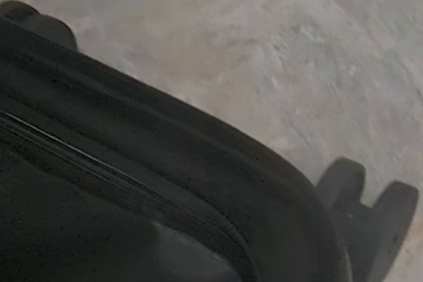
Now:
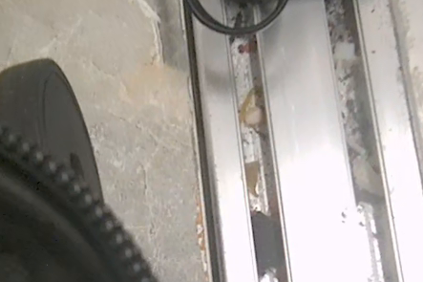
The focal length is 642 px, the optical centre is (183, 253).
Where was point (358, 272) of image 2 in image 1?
out of view
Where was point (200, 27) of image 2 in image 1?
out of view
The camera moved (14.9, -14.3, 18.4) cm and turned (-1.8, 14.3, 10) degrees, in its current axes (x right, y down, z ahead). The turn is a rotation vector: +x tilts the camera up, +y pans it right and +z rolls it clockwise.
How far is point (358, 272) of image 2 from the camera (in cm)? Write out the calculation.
Same point in image 1: out of view, so can't triangulate
Depth ≈ 17.4 cm
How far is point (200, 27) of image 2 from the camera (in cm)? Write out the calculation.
Same point in image 1: out of view, so can't triangulate
Depth ≈ 19.6 cm
